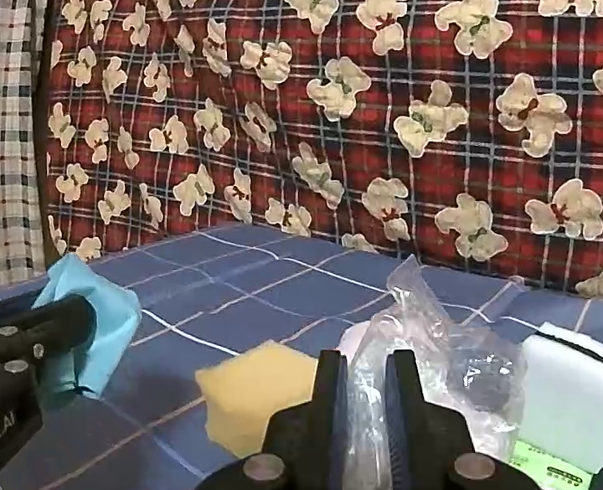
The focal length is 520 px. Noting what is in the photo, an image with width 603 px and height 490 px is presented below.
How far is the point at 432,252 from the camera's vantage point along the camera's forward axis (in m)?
0.532

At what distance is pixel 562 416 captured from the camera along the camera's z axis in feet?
0.666

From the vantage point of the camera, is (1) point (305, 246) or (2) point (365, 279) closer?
(2) point (365, 279)

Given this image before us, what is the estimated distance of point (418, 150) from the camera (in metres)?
0.495

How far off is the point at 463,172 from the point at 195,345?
0.966 feet

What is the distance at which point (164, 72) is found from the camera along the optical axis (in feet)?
2.443

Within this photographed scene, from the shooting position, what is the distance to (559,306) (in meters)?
0.427

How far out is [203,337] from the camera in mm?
381

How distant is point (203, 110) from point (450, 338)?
626 mm

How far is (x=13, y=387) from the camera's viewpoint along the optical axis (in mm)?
111

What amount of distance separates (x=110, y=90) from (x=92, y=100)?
0.070m

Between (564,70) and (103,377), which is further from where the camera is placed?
(564,70)

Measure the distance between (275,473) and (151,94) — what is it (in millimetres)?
776

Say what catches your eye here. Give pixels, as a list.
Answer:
- clear bag (429, 368)

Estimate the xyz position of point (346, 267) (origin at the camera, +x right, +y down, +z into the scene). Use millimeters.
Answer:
(46, 24, 533)

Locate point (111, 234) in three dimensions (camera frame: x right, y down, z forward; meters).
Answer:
(-0.336, -0.018, 0.867)

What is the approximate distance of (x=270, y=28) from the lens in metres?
0.563

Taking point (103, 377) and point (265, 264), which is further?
point (265, 264)
